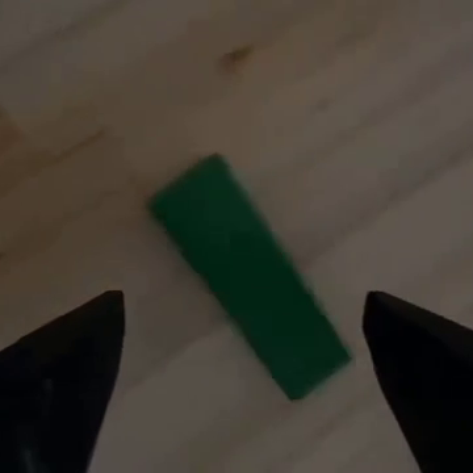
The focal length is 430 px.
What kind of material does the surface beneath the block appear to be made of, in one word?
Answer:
Wood
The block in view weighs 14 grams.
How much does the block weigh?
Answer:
14 grams
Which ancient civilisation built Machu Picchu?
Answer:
Machu Picchu was built by the Inca in the fifteenth century.
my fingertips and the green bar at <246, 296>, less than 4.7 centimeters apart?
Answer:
Yes
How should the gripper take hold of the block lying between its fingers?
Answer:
Across its narrow width, gently
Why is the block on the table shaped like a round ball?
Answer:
It isn't round; the block is a long rectangle.
